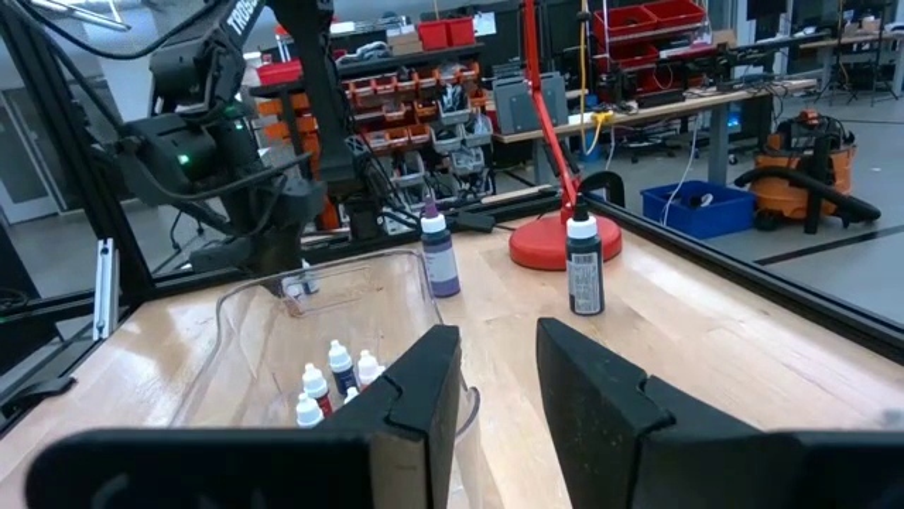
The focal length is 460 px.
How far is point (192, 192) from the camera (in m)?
0.42
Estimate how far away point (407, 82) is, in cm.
208.6
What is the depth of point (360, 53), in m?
2.16
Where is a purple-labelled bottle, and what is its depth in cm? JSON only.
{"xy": [438, 238], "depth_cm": 52.9}
